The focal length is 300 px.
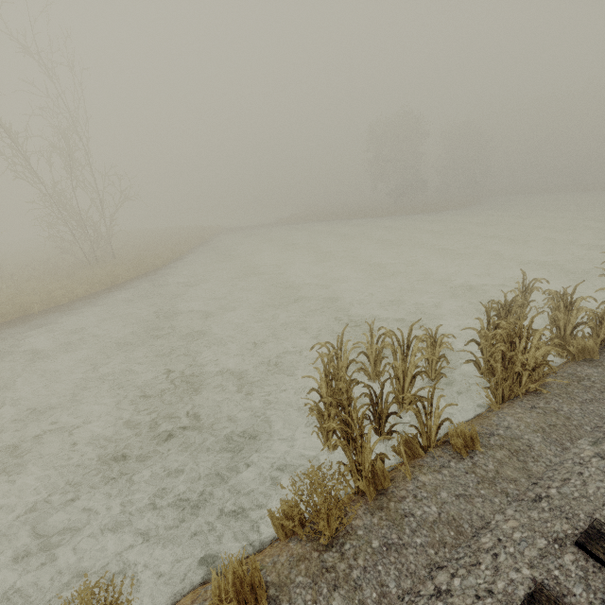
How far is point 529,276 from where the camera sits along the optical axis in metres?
12.6

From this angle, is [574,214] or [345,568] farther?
[574,214]

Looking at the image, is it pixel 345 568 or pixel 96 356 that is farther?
pixel 96 356

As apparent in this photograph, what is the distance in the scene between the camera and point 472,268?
1436 centimetres

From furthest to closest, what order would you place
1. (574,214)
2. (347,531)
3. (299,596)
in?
(574,214)
(347,531)
(299,596)

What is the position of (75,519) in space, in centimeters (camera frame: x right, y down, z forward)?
(-331, 316, 441)

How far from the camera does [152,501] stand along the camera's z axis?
4.57 metres

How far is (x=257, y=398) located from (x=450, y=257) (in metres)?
14.4

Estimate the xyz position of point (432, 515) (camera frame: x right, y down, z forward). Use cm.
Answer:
(140, 229, 326)

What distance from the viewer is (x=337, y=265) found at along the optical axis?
17.4 meters

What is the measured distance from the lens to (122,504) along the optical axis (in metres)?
4.57

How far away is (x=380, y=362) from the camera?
20.9 ft

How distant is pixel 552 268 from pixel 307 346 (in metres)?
12.0

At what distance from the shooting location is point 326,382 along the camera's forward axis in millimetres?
5113

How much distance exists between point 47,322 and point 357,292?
12459mm

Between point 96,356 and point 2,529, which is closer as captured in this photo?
point 2,529

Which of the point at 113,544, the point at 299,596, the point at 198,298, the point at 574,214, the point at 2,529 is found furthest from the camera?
the point at 574,214

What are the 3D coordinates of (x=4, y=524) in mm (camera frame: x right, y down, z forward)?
(-4379, 3255, 4441)

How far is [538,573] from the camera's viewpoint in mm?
2596

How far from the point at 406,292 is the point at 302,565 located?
10492mm

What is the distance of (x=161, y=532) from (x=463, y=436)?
14.1 ft
